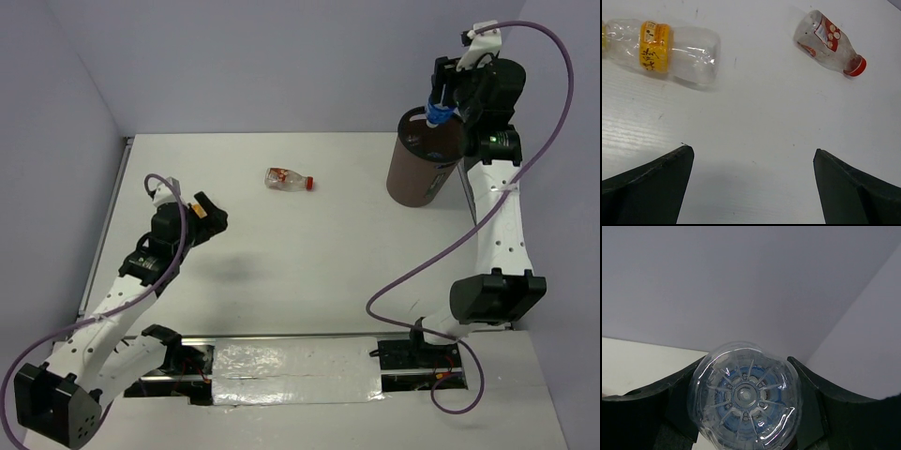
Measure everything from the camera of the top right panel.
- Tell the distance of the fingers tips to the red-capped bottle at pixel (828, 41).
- 11.9 in
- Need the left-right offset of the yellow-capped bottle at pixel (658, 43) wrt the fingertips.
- 4.1 in left
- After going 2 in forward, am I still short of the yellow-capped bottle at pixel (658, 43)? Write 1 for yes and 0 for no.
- 1
